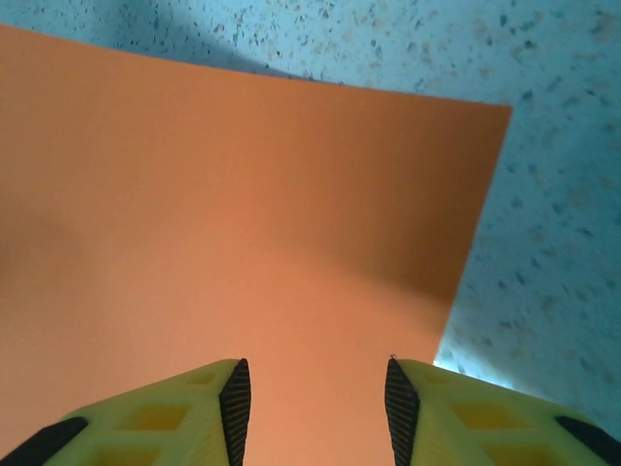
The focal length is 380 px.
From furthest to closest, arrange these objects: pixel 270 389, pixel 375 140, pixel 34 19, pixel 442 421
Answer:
pixel 34 19 → pixel 270 389 → pixel 375 140 → pixel 442 421

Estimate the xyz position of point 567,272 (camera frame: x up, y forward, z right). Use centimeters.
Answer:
(-0.8, 8.5, 5.8)

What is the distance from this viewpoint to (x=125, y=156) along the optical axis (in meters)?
0.14

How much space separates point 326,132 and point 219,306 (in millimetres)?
73

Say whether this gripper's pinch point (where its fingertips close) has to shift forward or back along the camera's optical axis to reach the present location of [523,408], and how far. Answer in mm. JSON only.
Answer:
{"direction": "back", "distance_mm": 27}

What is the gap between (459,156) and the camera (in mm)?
95

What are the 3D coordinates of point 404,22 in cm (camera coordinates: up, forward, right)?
(5.6, 9.9, 2.4)

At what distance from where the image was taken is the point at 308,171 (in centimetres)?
12.1

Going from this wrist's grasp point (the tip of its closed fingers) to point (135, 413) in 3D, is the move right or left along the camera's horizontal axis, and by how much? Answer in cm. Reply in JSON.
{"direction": "left", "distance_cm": 3.3}

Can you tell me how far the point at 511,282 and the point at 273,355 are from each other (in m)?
0.08

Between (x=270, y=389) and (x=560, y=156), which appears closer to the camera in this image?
(x=560, y=156)

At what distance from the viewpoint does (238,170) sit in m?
0.13

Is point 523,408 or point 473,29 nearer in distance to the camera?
point 523,408

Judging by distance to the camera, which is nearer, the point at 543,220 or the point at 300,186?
the point at 543,220

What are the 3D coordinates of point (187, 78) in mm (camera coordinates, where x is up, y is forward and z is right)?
(58, 137, -45)

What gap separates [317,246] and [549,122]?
0.227 ft

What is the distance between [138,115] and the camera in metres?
0.14

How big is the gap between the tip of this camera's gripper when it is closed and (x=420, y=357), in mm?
34

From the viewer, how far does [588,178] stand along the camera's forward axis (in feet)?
0.26

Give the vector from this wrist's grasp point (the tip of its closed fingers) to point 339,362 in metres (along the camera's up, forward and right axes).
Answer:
(-0.006, 0.029, 0.007)

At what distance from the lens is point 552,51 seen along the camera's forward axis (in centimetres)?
8.1

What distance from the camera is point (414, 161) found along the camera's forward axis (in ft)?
0.34

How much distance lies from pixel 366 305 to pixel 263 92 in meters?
0.08

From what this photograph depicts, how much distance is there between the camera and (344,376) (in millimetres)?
122

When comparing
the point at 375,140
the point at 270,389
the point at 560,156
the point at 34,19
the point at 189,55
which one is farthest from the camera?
the point at 34,19

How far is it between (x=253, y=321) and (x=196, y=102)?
0.08 metres

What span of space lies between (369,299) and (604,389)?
0.06 m
